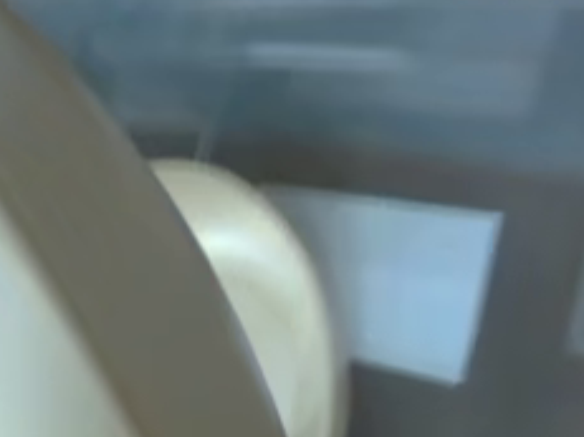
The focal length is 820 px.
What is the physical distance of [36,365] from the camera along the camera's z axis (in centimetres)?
10.9

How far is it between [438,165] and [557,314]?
83 mm

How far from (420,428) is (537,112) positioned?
135 millimetres

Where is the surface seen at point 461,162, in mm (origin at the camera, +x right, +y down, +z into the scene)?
(72, -23, 354)

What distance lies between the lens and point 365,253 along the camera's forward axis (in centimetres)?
36.8

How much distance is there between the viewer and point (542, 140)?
0.327 meters

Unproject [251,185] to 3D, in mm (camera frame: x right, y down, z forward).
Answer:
(-20, -16, 409)

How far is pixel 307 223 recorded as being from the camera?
38.7 cm

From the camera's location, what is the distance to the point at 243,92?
1.149 feet

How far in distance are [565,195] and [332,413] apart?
126 mm

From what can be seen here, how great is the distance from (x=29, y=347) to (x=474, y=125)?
255mm

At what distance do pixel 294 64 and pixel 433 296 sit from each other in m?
0.115

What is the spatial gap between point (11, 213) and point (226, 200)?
28.2 cm

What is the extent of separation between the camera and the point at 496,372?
0.325m

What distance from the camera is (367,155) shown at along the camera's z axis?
1.242ft

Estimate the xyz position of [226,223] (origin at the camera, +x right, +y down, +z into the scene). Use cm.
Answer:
(-2.7, 0.3, 34.4)

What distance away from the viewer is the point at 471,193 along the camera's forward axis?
34.8 centimetres

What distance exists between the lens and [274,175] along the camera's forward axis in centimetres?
40.4
